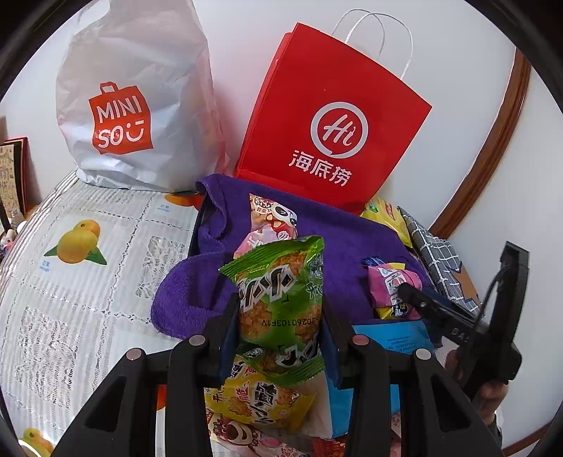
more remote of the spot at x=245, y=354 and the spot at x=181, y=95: the spot at x=181, y=95
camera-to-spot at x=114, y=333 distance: 5 inches
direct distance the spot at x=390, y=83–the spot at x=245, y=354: 13 inches
